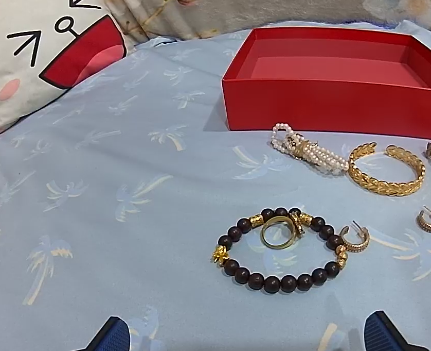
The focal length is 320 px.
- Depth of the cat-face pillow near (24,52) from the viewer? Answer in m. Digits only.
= 0.428
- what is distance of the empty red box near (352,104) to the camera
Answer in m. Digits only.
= 0.240
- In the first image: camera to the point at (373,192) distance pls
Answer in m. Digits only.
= 0.192
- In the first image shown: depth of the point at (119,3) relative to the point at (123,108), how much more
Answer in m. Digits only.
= 0.222
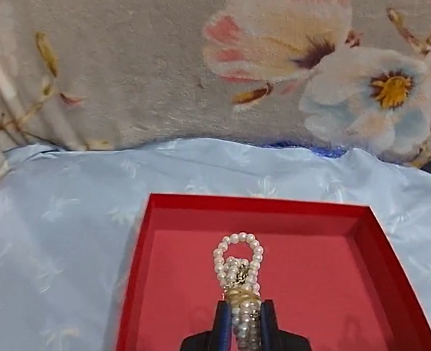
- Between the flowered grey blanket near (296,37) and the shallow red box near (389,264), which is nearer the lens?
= shallow red box
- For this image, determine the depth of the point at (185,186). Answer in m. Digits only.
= 0.379
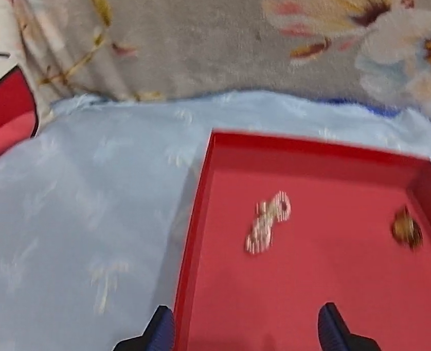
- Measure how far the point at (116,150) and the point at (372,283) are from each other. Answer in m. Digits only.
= 0.290
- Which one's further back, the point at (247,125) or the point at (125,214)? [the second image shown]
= point at (247,125)
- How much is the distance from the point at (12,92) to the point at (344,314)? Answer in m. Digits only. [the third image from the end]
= 0.535
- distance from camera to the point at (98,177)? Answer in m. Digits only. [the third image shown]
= 0.309
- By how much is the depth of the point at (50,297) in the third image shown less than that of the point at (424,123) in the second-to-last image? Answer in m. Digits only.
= 0.212
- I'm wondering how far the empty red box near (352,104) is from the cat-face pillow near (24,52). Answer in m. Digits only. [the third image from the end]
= 0.491
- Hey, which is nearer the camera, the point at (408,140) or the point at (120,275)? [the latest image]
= point at (120,275)
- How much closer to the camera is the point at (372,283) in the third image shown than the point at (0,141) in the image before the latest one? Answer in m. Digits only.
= 0.239
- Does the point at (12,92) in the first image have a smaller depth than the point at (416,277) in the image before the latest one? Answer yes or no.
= No
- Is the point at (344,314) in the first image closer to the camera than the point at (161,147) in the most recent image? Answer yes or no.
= Yes
